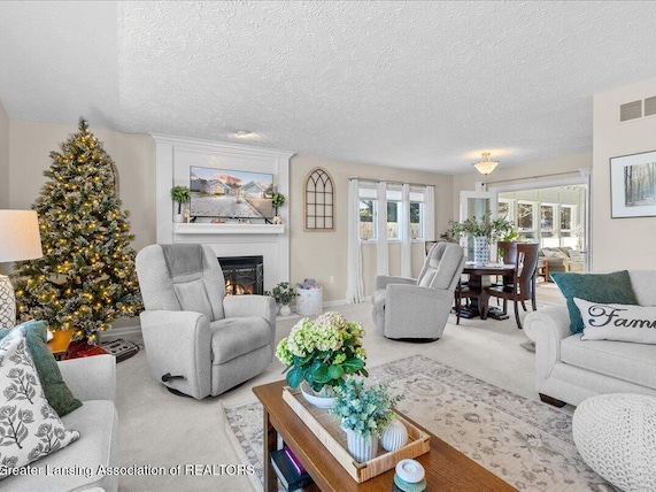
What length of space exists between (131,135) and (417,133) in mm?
3346

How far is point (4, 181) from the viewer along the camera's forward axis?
3255mm

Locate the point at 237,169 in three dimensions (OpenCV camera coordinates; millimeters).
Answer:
(-1218, -1025, 4544)

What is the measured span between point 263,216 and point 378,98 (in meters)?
2.35

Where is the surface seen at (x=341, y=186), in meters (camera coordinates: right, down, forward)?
(0.22, -0.96, 5.52)

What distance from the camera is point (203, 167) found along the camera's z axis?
4.33 m

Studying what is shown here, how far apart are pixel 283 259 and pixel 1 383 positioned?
3.90 m

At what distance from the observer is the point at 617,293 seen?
233 centimetres

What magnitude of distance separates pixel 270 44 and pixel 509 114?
251cm

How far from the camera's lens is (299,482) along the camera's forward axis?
1256 millimetres

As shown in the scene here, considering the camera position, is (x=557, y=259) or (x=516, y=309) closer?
(x=516, y=309)

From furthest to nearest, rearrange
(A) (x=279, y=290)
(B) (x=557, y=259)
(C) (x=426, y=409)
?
(B) (x=557, y=259) → (A) (x=279, y=290) → (C) (x=426, y=409)

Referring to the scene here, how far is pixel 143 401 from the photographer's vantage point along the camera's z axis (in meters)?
2.35

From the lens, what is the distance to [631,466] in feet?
4.53

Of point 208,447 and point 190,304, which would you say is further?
point 190,304

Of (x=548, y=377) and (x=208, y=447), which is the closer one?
(x=208, y=447)

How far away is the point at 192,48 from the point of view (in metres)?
2.19

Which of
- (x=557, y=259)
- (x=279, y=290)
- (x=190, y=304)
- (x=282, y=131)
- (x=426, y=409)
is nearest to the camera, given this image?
(x=426, y=409)

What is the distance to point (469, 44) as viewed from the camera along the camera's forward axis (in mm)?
2162

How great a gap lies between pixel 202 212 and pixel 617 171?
14.0ft

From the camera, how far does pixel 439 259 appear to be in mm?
3964

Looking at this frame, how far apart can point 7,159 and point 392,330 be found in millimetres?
4225

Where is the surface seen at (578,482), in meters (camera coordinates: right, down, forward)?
(1.14, 1.08, 1.55)
